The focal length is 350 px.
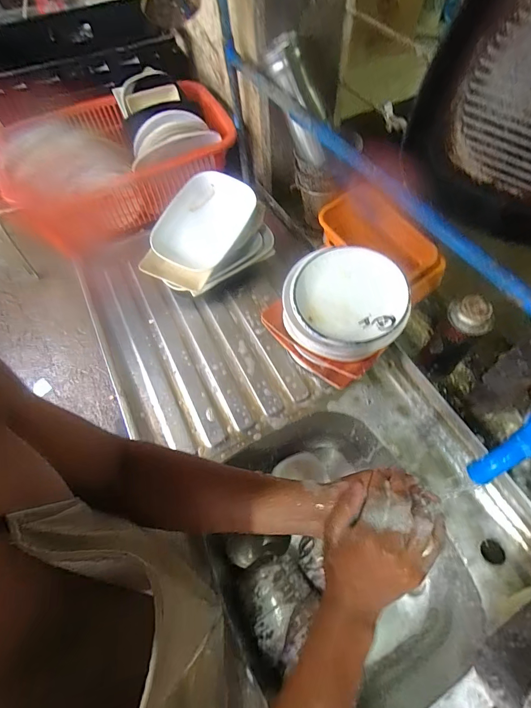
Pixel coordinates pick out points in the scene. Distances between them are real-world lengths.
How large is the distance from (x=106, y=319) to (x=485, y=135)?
2.271 feet

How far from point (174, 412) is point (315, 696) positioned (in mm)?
429

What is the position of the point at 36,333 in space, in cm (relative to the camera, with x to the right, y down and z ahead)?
(-105.2, -9.7, 163.9)

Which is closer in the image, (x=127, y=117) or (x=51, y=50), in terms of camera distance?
(x=127, y=117)

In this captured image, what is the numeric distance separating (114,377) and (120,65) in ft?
2.511

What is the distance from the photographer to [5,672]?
0.191 m

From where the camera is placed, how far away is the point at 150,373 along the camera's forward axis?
68.3cm

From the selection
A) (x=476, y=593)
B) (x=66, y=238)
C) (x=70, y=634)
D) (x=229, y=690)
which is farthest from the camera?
(x=66, y=238)

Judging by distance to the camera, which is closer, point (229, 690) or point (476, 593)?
point (229, 690)

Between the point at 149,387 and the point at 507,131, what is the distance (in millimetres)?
648

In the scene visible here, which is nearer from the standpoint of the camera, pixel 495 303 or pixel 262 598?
pixel 262 598

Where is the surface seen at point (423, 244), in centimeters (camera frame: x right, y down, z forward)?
(29.2, -20.2, 64.2)

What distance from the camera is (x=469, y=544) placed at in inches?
20.38

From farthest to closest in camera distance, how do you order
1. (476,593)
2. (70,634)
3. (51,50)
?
(51,50), (476,593), (70,634)

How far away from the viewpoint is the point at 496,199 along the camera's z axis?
1.405 ft

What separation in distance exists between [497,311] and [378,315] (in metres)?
0.295

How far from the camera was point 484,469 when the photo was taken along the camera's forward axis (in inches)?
11.22

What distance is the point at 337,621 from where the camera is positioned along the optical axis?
0.358 meters

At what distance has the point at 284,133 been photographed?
0.710 m

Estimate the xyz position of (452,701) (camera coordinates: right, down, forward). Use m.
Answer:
(0.231, 0.428, 0.441)

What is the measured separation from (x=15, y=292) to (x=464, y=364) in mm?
1999

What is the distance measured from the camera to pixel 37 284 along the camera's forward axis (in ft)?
5.789

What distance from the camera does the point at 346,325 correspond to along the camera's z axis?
0.530 m
